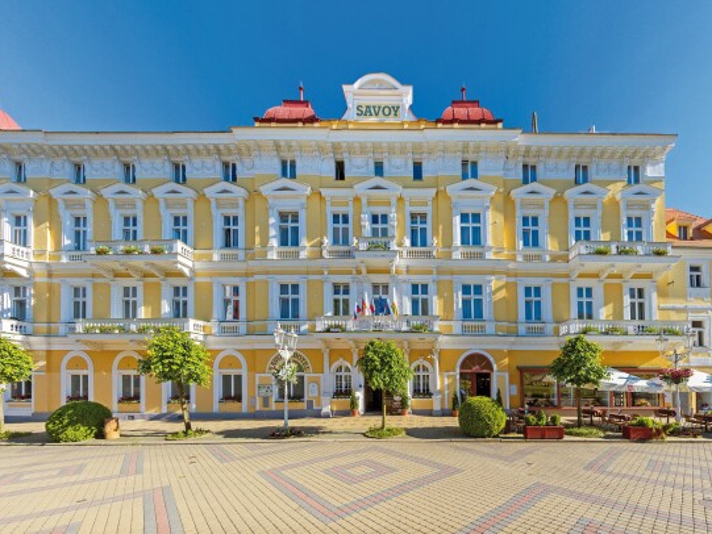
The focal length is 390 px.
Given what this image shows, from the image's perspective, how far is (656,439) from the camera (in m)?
17.9

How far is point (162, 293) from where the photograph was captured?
897 inches

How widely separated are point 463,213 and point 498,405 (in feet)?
36.9

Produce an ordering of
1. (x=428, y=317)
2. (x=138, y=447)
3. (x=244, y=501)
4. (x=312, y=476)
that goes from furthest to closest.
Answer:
(x=428, y=317) → (x=138, y=447) → (x=312, y=476) → (x=244, y=501)

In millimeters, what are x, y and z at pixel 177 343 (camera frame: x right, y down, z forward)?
(-8374, 3587, 17644)

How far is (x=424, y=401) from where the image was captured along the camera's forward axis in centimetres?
2309

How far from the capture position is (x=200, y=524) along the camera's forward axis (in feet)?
30.4

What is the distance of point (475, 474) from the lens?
42.8 ft

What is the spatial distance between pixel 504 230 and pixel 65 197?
1058 inches

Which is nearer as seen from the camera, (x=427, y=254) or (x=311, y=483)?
(x=311, y=483)

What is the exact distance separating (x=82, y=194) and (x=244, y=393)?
615 inches

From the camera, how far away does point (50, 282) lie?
22491mm

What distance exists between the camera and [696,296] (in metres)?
25.5

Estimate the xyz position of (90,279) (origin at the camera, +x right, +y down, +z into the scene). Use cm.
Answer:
(-1621, 75, 2267)

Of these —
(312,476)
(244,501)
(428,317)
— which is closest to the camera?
(244,501)

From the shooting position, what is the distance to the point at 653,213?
81.2ft

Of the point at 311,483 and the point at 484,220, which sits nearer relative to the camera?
the point at 311,483

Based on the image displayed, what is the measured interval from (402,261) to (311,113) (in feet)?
37.2

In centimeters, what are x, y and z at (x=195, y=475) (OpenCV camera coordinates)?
(-536, 693, 1262)

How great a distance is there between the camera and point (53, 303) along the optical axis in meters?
22.5

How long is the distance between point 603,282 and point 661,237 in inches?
181

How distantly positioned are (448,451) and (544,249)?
562 inches
